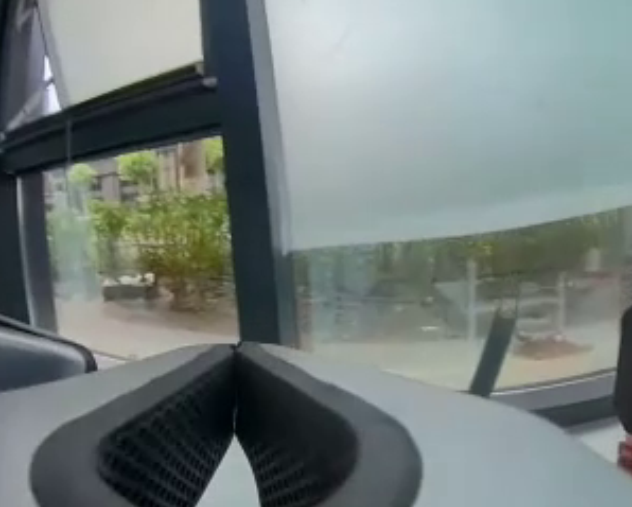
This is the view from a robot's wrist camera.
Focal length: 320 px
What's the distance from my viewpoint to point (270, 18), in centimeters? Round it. 56 cm.
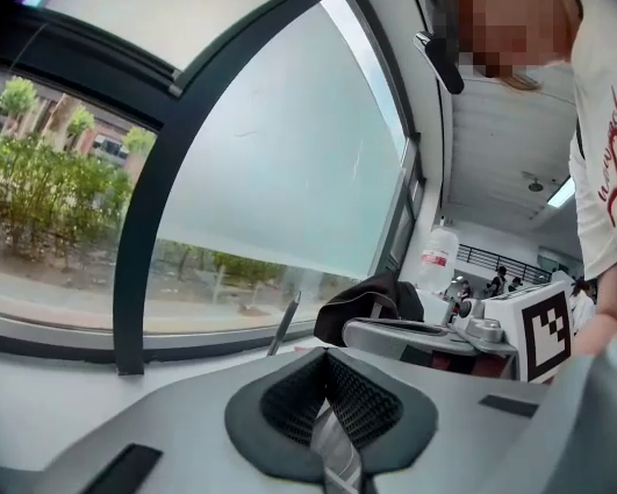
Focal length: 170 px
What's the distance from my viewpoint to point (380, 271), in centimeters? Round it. 160 cm.
